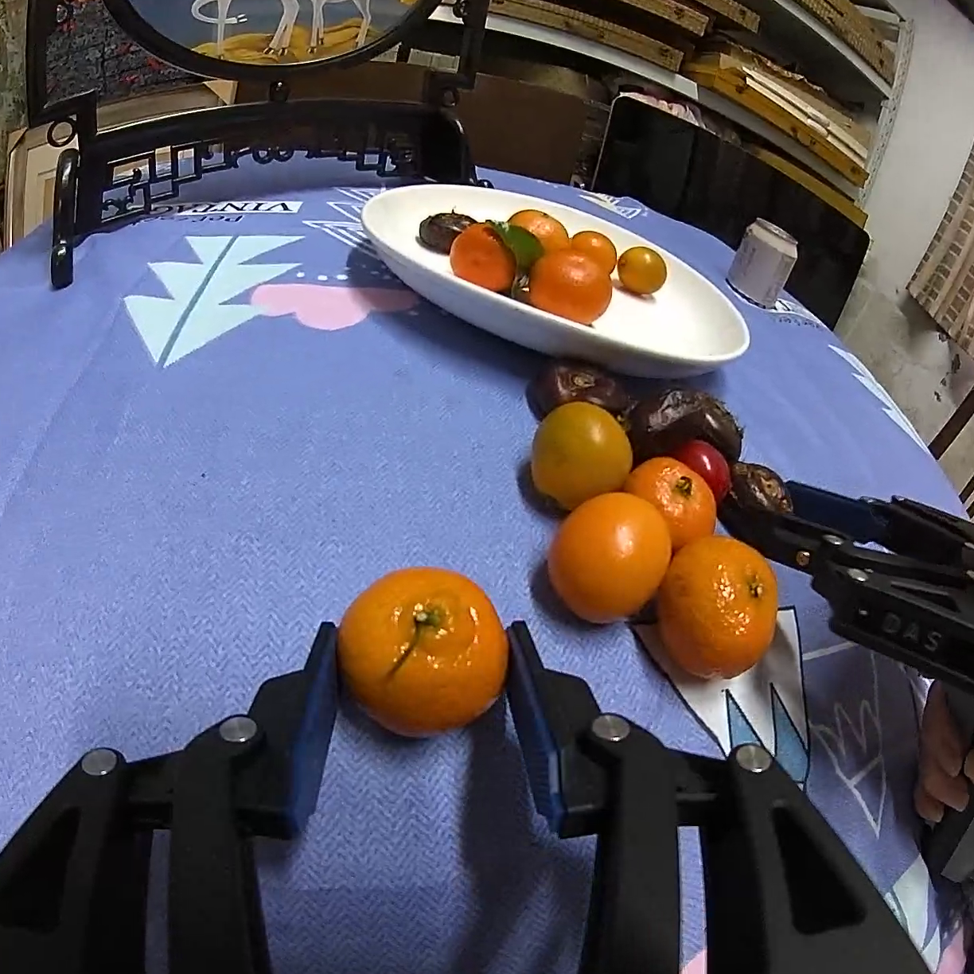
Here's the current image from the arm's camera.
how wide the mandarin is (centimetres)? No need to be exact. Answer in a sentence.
I'd estimate 4 cm.
